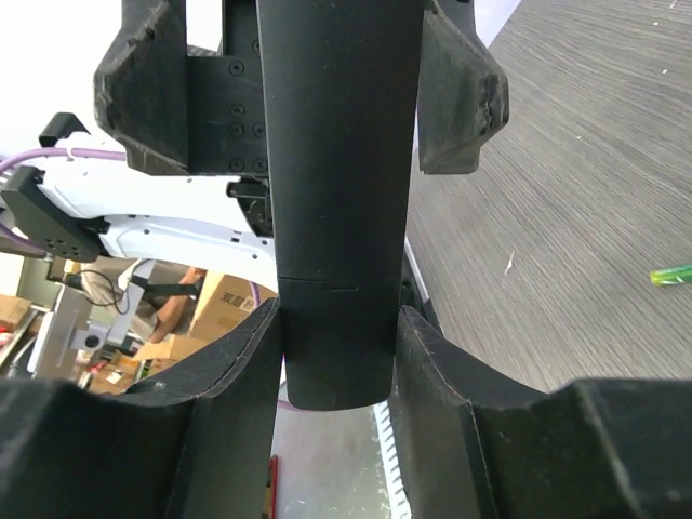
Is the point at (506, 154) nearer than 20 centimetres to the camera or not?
No

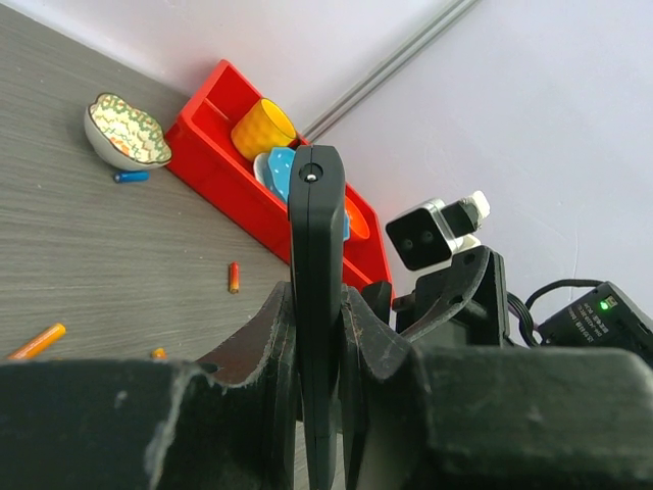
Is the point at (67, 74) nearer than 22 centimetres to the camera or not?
No

